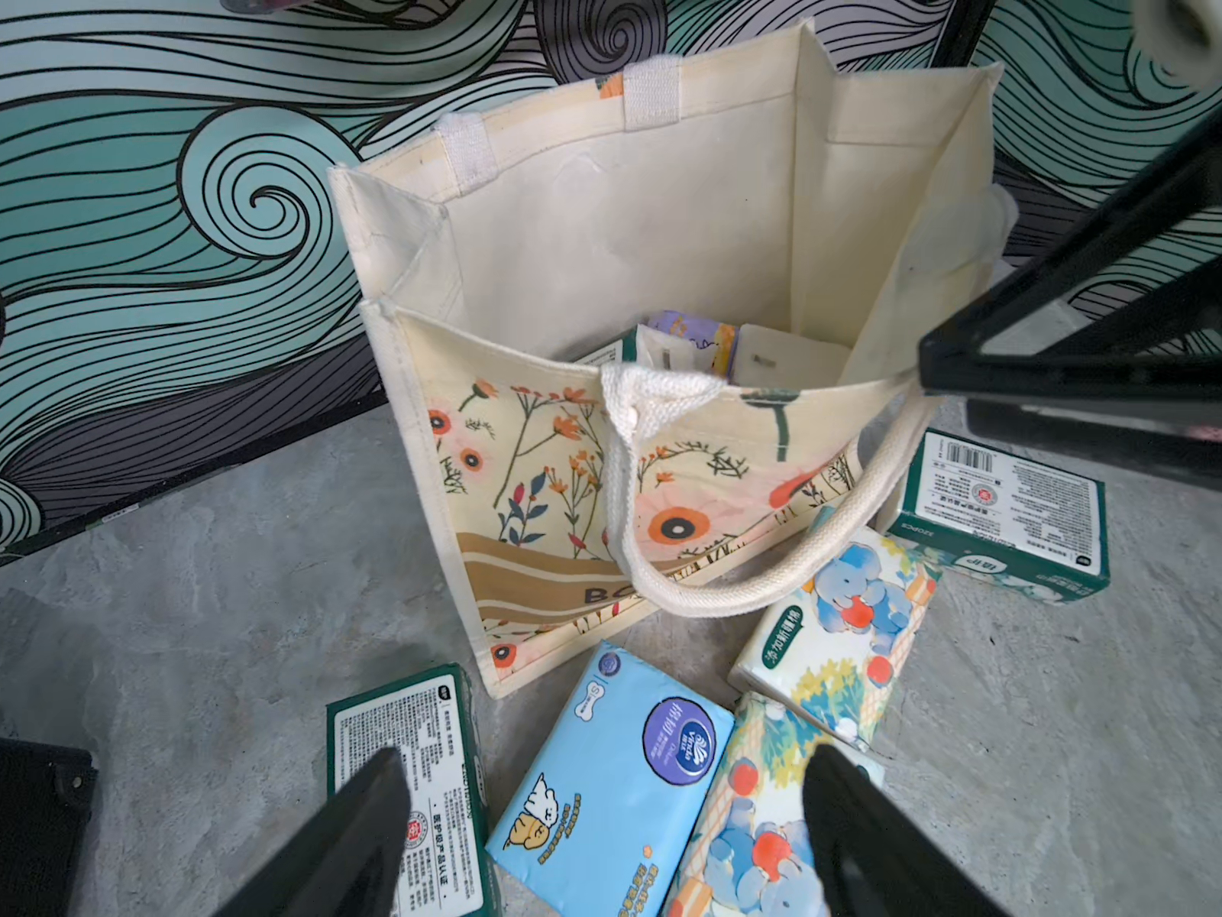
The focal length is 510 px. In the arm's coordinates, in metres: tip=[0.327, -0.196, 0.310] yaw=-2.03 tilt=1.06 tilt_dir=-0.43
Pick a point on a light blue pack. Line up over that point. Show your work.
Light blue pack: at (592, 832)
Where the gripper would land: (626, 813)
Gap right in the image ≈ -0.020 m
Gap up in the image ≈ -0.009 m
Image right, in the arm's axes = (cos(yaw), sin(yaw)) = (cos(-2.03), sin(-2.03)) = (-0.443, -0.896)
Image up, in the arm's axes = (-sin(yaw), cos(yaw)) = (0.896, -0.443)
Move = gap right · image right + gap up · image up = -0.020 · (-0.443, -0.896) + (-0.009) · (0.896, -0.443) = (0.001, 0.022) m
New position = tip + move = (0.327, -0.196) + (0.001, 0.022) = (0.328, -0.174) m
Distance to move = √(0.001² + 0.022²) = 0.022 m
Lined up already (within 0.02 m)? 0.022 ≥ 0.02, so no
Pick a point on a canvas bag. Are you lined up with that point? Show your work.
Canvas bag: at (739, 186)
Where the gripper would land: (626, 813)
Gap right in the image ≈ 0.088 m
Gap up in the image ≈ 0.336 m
Image right, in the arm's axes = (cos(yaw), sin(yaw)) = (cos(-2.03), sin(-2.03)) = (-0.443, -0.896)
Image up, in the arm's axes = (-sin(yaw), cos(yaw)) = (0.896, -0.443)
Move = gap right · image right + gap up · image up = 0.088 · (-0.443, -0.896) + 0.336 · (0.896, -0.443) = (0.262, -0.228) m
New position = tip + move = (0.327, -0.196) + (0.262, -0.228) = (0.589, -0.424) m
Distance to move = √(0.262² + (-0.228)²) = 0.347 m
Lined up (within 0.02 m)? 0.347 ≥ 0.02, so no
